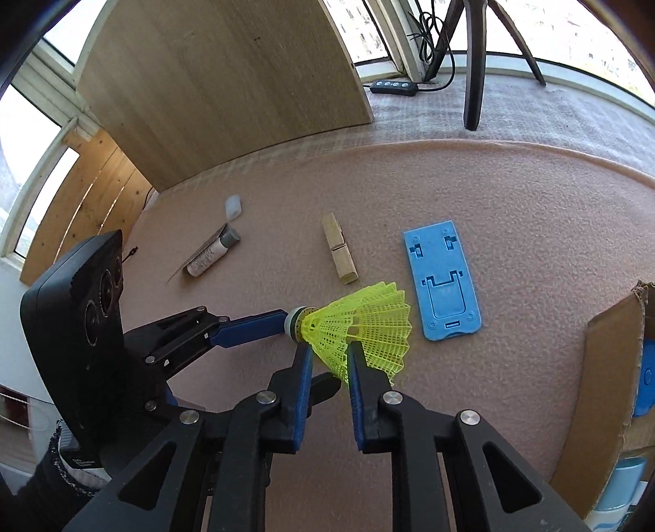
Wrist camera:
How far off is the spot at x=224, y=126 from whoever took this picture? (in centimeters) 29.5 cm
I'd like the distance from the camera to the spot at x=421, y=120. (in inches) 8.4 in
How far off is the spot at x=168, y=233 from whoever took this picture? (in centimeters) 36.5 cm
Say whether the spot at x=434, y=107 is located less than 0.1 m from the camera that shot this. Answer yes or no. No
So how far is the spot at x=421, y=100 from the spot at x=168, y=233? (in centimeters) 43.2 cm
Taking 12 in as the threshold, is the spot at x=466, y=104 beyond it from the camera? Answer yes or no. No
